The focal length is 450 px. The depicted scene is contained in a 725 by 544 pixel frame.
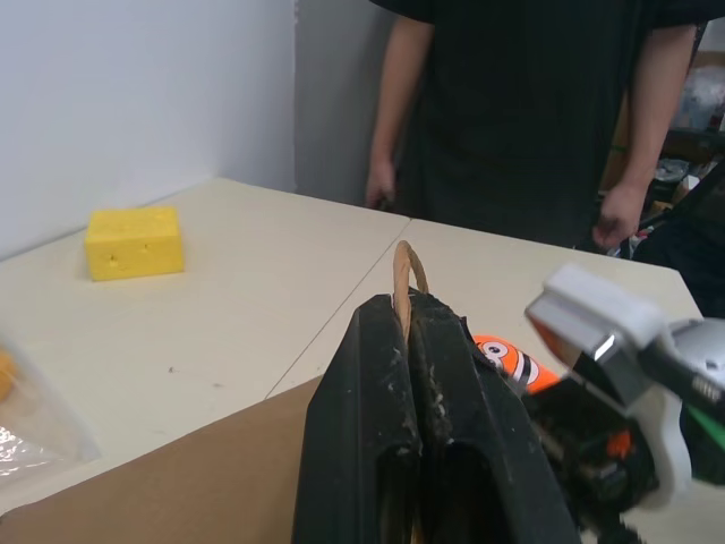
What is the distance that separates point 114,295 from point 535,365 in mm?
428

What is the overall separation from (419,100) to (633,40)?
0.363 metres

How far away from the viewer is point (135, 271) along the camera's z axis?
50.8 cm

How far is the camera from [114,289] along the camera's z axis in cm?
48.8

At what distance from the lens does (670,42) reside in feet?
2.357

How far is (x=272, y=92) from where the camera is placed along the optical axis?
90.8cm

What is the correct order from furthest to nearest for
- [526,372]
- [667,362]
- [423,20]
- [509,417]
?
[423,20] > [526,372] > [667,362] > [509,417]

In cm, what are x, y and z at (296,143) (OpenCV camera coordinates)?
(-16.1, -30.8, 104.6)

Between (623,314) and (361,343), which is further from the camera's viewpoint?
(623,314)

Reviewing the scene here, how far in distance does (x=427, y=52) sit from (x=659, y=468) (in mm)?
813

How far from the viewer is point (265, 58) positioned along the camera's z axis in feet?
2.838

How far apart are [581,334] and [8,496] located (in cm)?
34.6

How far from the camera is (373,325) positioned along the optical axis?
0.075 metres

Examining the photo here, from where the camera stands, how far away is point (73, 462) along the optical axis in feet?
0.984

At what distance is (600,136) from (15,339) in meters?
0.887

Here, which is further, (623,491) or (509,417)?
(623,491)

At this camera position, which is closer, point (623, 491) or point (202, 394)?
point (623, 491)

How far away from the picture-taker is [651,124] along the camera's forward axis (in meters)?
0.762

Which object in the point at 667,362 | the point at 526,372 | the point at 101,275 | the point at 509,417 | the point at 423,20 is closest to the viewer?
the point at 509,417

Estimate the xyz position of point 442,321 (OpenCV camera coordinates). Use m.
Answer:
(0.013, 0.008, 0.077)

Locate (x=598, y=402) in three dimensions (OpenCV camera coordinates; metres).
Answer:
(0.090, 0.049, 0.169)

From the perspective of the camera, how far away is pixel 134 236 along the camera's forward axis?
49.8cm

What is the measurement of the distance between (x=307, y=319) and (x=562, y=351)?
0.329 meters
